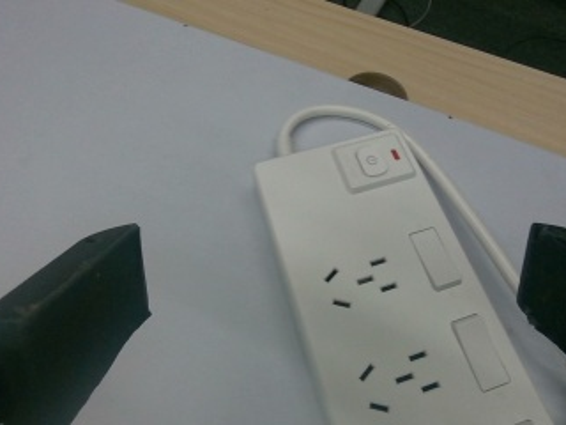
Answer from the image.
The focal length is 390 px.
In this photo, of the spot at x=227, y=119 and the white power strip @ x=372, y=293, the more distant one is the spot at x=227, y=119.
The camera sees the spot at x=545, y=270 at a depth of 82 mm.
The range from the camera to the spot at x=363, y=346 is 162 mm.
The camera is separated from the spot at x=46, y=227 by 215 mm.
In camera coordinates, the spot at x=103, y=140 has a depth of 240 mm.
Measured point to point, the spot at x=46, y=227 and the spot at x=145, y=142 are 73 mm apart.
In this image, the depth of the spot at x=519, y=193 is roughly 221 mm.
The distance from the white power strip @ x=372, y=293 to the spot at x=227, y=119 is 144 mm.
